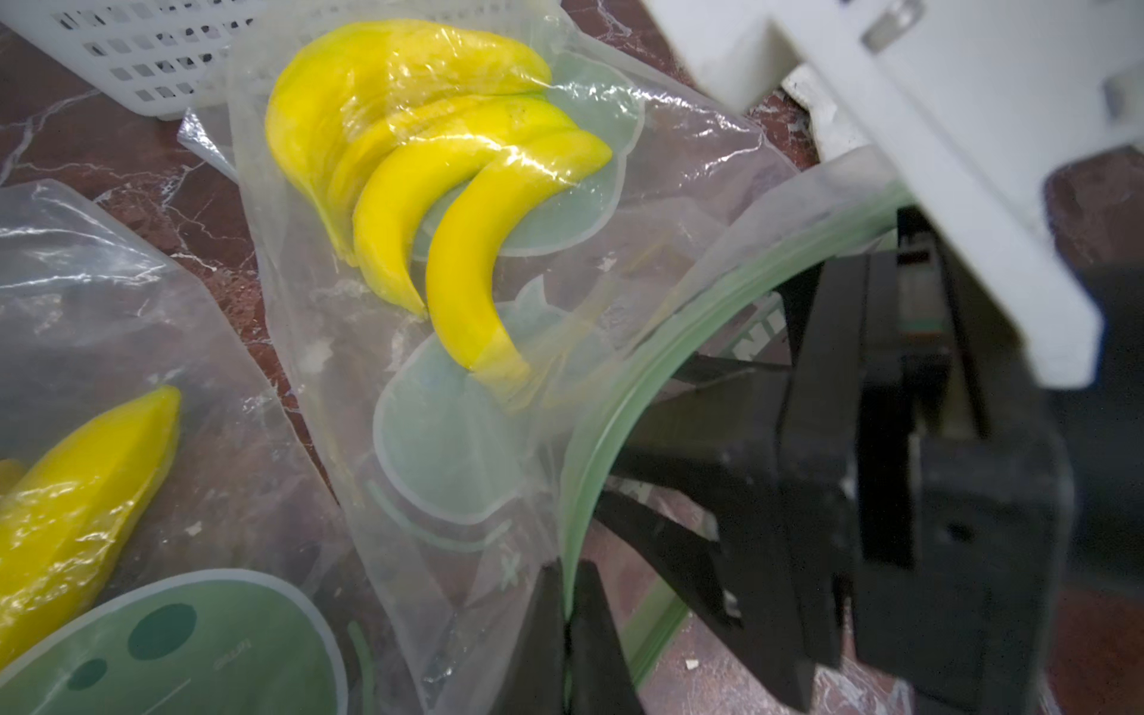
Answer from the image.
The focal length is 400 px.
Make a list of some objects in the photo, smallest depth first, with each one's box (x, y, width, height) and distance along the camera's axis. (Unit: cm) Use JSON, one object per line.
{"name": "yellow toy fruit", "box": [426, 130, 185, 250], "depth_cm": 18.9}
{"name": "yellow toy fruit", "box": [353, 97, 222, 221], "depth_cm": 19.1}
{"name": "yellow banana bunch", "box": [265, 20, 286, 242], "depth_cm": 19.7}
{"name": "yellow toy fruit", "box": [319, 95, 171, 150], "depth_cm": 19.8}

